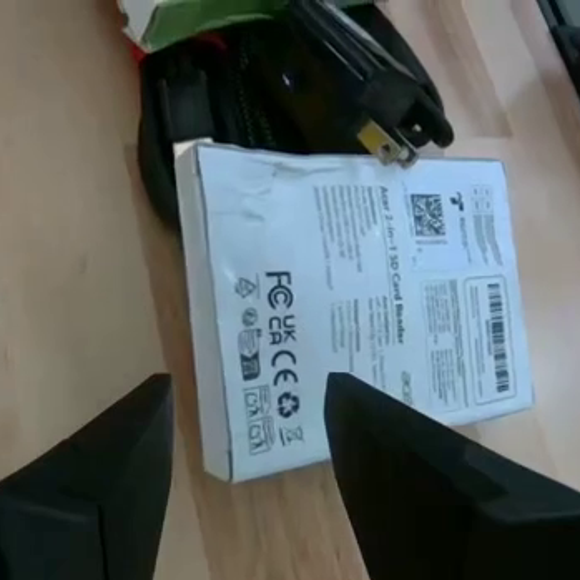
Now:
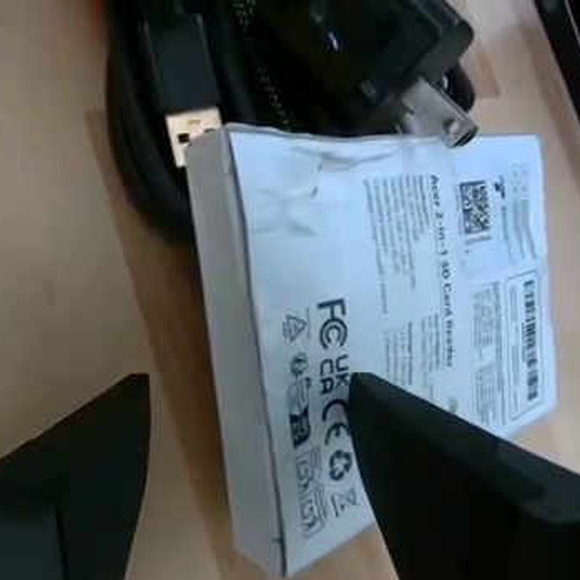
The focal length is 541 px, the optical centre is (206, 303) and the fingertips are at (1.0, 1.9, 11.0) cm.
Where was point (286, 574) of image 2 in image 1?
[232, 480]
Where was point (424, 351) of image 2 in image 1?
[372, 325]
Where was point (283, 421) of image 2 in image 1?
[234, 357]
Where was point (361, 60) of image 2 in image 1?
[322, 101]
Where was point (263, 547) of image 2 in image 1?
[220, 461]
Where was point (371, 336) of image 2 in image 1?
[316, 304]
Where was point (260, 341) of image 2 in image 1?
[215, 293]
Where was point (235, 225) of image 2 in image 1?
[199, 209]
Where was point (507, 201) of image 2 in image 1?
[467, 214]
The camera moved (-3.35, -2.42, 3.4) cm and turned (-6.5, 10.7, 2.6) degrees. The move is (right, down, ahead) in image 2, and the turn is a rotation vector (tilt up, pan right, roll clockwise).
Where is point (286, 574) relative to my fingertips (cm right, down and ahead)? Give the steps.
Match in image 1: (232, 480)
Lens distortion: small
Corrected for the turn = (232, 480) rotated by (6.5, -10.7, -2.6) degrees = (138, 416)
Shift in y = 416 − 574 = -158 px
Pixels from centre = 416 − 303 = 113 px
Depth = (focal length × move down − pixels from centre × move ahead) / shift = (541 × (-2.42) − 113 × 3.4) / (-158) = (-1309.22 − 384.2) / (-158) = -1693.42 / (-158) = 10.7 cm
Right of the camera = (x − centre x) × depth / focal length = (286 − 206) × 10.7 / 541 = 1.6 cm
Down from the camera = (y − centre y) × depth / focal length = (574 − 303) × 10.7 / 541 = 5.4 cm
Offset = (right, down, depth) − fingertips = (1.6, 5.4, 10.7) − (1.0, 1.9, 11.0) = (0.6, 3.5, -0.3) cm
Would closing now pinch that exact spot? no
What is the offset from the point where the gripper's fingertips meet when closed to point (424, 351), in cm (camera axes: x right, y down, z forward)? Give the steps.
Match in image 1: (372, 325)
Lens distortion: small
Corrected for the turn = (372, 325) rotated by (6.5, -10.7, -2.6) degrees = (266, 259)
Shift in x = 266 − 424 = -158 px
Pixels from centre = 266 − 206 = 60 px
Depth = (focal length × move right − pixels from centre × move ahead) / shift = (541 × (-3.35) − 60 × 3.4) / (-158) = (-1812.35 − 204) / (-158) = -2016.35 / (-158) = 12.8 cm
Right of the camera = (x − centre x) × depth / focal length = (424 − 206) × 12.8 / 541 = 5.2 cm
Down from the camera = (y − centre y) × depth / focal length = (351 − 303) × 12.8 / 541 = 1.1 cm
Offset = (right, down, depth) − fingertips = (5.2, 1.1, 12.8) − (1.0, 1.9, 11.0) = (4.2, -0.8, 1.8) cm
Would closing now pinch that exact spot? no
